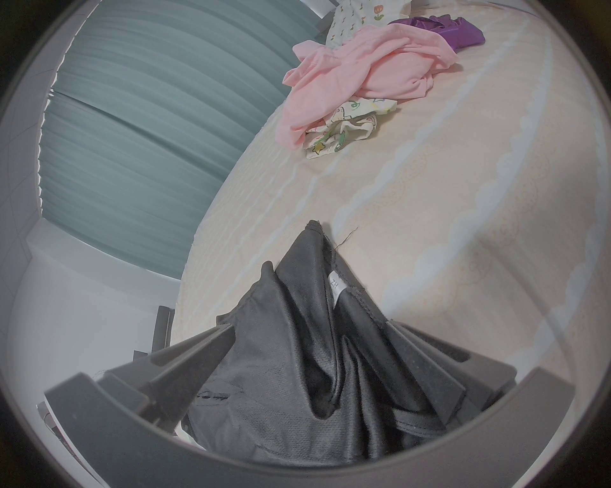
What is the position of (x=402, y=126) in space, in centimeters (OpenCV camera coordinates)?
(9.7, -11.7, 12.8)

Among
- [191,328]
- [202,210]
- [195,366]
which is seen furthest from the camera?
[202,210]

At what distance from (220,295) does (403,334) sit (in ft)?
1.058

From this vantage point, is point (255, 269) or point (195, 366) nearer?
point (195, 366)

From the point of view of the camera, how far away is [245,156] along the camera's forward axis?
78.9cm

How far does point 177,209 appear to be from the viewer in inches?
55.48

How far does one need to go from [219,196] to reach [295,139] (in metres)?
0.889

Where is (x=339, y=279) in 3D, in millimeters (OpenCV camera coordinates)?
(25, 25, 118)

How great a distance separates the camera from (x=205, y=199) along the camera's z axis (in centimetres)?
143.4

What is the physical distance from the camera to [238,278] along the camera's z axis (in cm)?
26.1

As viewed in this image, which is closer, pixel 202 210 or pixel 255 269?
pixel 255 269

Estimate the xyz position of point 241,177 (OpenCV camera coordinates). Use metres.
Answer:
(-0.247, -0.259, 0.592)

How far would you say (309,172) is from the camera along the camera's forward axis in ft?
0.722

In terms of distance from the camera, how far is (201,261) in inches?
22.97

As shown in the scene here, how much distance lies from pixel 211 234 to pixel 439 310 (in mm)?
707

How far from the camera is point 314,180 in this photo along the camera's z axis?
203 mm

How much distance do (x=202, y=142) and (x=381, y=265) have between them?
5.164ft

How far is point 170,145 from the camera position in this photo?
99.6 centimetres

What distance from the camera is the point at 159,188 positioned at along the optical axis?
120.6 centimetres

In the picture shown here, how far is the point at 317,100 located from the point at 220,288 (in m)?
0.362

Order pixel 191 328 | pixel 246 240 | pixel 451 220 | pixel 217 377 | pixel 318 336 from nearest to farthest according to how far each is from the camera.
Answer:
pixel 451 220 → pixel 318 336 → pixel 217 377 → pixel 246 240 → pixel 191 328

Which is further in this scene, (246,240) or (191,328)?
(191,328)

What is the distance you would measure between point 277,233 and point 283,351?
0.146 metres
